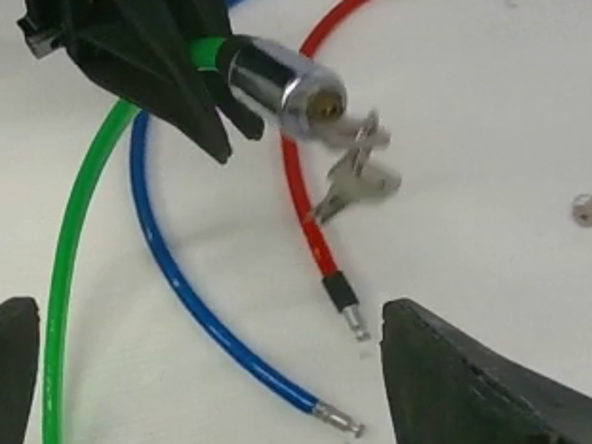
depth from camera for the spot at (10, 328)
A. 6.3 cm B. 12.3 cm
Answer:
B. 12.3 cm
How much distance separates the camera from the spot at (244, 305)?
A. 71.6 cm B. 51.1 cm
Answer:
B. 51.1 cm
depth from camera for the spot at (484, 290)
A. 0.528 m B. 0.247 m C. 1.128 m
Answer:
A. 0.528 m
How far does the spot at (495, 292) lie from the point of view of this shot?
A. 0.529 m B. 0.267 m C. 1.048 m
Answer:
A. 0.529 m
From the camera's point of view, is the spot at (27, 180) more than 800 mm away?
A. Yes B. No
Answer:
B. No
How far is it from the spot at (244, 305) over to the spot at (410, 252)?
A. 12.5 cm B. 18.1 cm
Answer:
A. 12.5 cm
